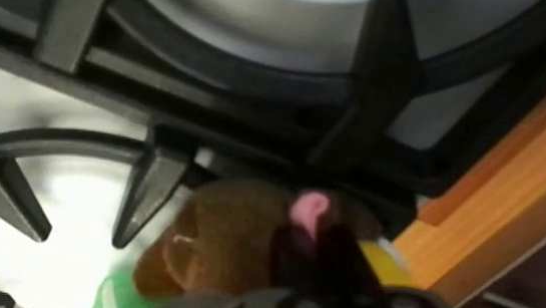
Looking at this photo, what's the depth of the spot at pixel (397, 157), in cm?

18.5 cm

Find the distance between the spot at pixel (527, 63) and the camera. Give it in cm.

16.4 cm

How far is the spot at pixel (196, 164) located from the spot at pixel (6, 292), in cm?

8.8 cm

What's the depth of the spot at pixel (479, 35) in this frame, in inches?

6.2 in

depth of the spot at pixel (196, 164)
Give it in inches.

7.1 in

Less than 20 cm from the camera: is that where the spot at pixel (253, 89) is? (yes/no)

yes

